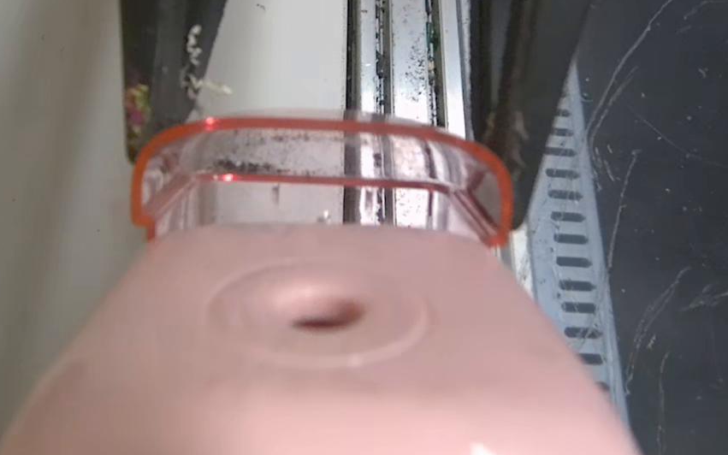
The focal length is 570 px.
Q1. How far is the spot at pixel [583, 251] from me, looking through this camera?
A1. roughly 0.310 m

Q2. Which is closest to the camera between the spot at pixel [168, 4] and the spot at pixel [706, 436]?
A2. the spot at pixel [168, 4]

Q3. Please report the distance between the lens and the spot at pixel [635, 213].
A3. roughly 0.320 m

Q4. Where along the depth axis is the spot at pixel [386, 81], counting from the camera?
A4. roughly 0.315 m

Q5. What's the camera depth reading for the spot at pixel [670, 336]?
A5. roughly 0.308 m

